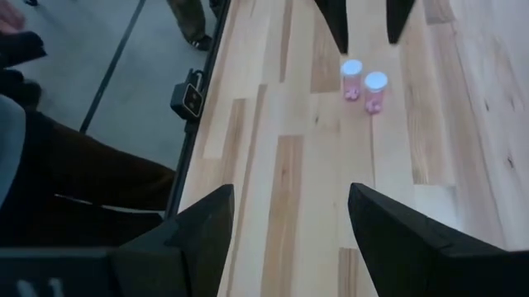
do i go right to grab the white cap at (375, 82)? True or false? True
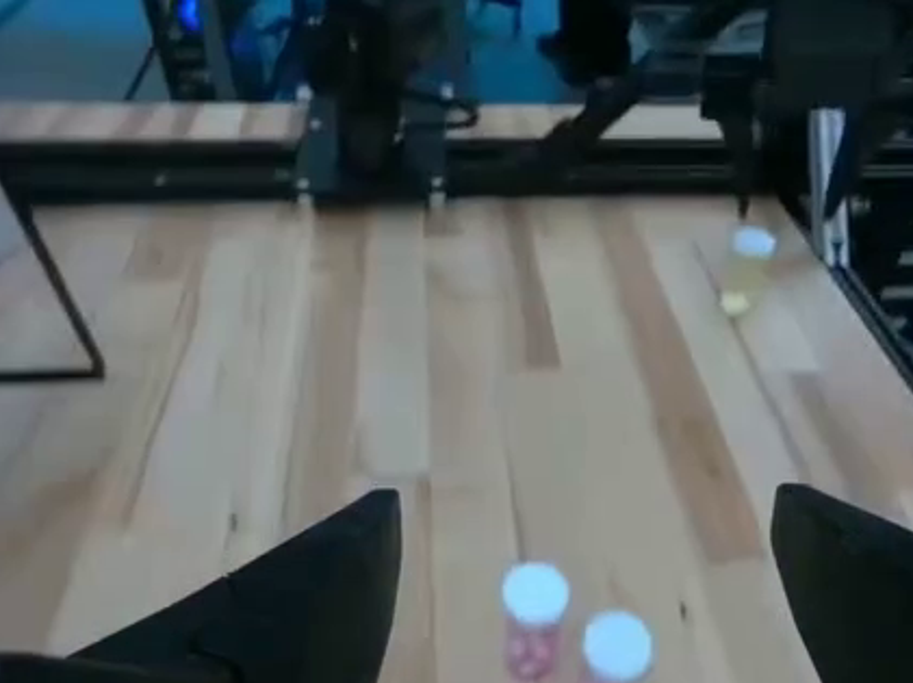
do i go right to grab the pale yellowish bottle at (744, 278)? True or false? True
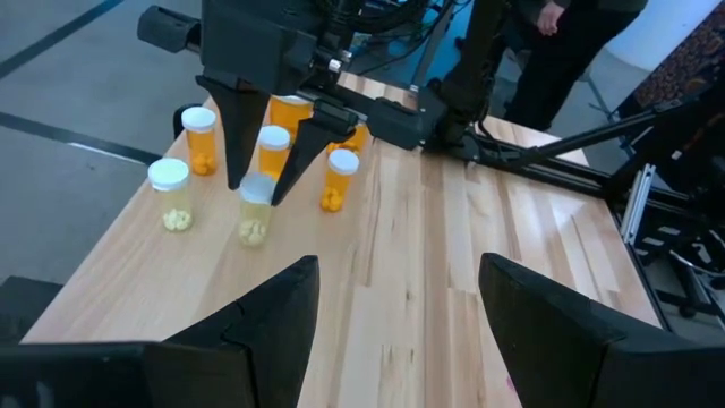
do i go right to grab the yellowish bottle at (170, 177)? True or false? False
